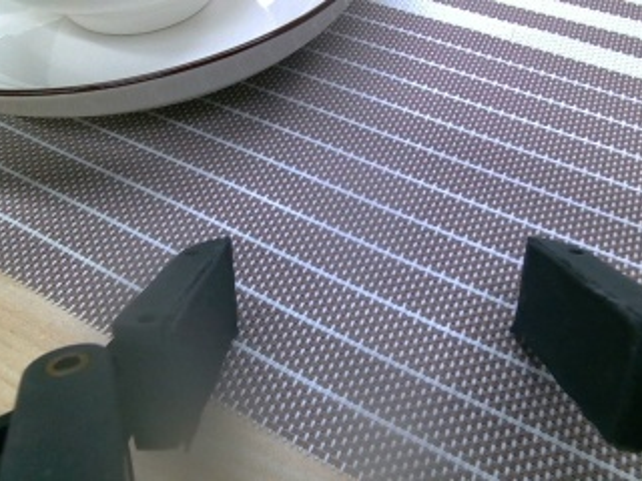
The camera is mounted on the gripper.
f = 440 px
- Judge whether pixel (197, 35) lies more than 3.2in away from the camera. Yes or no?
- Yes
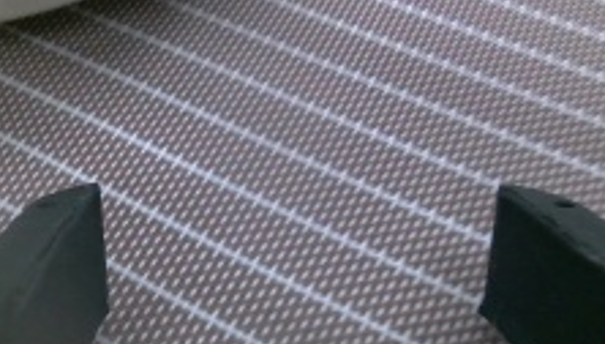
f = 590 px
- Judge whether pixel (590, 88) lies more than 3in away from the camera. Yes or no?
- Yes
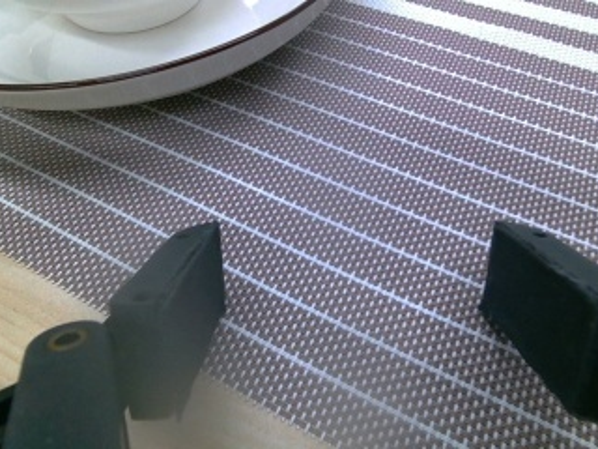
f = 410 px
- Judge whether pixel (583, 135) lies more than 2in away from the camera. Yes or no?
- Yes
